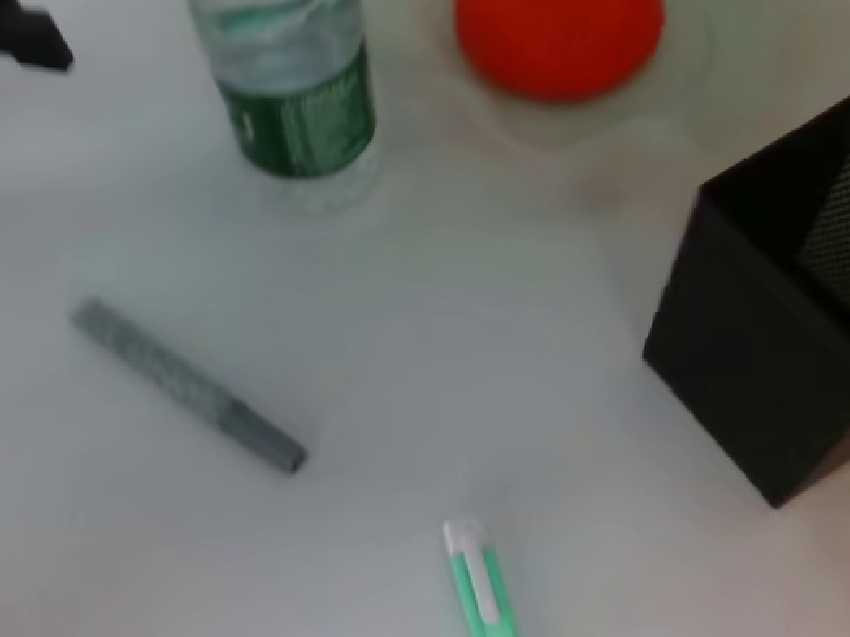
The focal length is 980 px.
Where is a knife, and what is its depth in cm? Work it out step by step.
Pixel: (187, 385)
Edge pixels: (178, 402), (200, 371)
Apparent size = √((200 − 178)² + (402 − 371)²) = 38 px
Actual size ≈ 1.4 cm
Depth = focal length × actual size / apparent size = 980 × 1.4 / 38 = 36.1 cm
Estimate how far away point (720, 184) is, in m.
0.274
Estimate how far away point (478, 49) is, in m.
0.417
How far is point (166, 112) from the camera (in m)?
0.451
